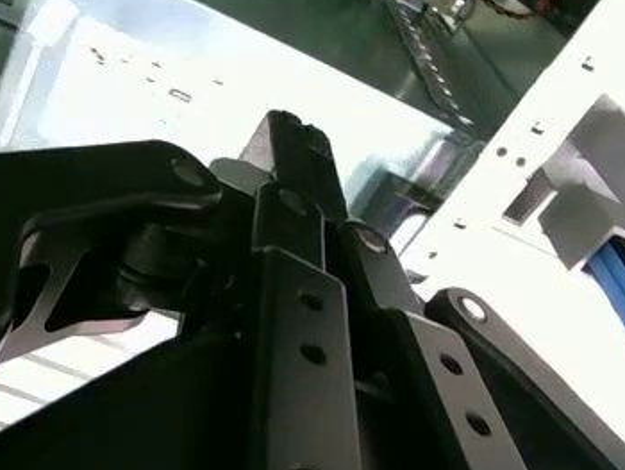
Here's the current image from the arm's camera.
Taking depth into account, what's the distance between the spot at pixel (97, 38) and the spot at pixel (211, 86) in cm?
Roughly 3.7 centimeters in a straight line.

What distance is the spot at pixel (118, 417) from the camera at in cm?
About 7.2 centimeters from the camera.

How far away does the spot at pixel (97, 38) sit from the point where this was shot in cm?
The camera is 20.0 centimeters from the spot at pixel (97, 38).

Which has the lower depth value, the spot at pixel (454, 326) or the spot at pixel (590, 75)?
Looks like the spot at pixel (454, 326).

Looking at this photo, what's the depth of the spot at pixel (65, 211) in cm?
Maybe 9.1 centimeters.

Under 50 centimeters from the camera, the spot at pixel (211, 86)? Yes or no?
Yes

